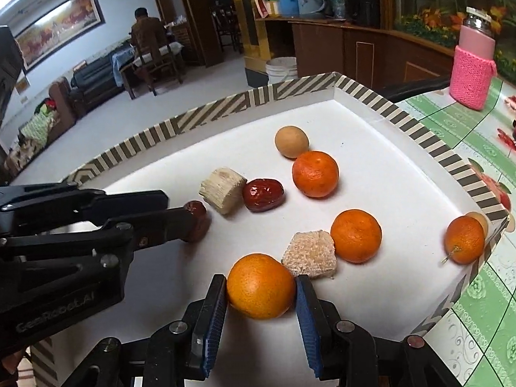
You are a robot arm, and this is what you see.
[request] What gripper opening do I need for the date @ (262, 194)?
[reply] Approximately 2.8 centimetres
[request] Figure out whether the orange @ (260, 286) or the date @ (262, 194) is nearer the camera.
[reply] The orange
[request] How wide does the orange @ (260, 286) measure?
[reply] Approximately 3.3 centimetres
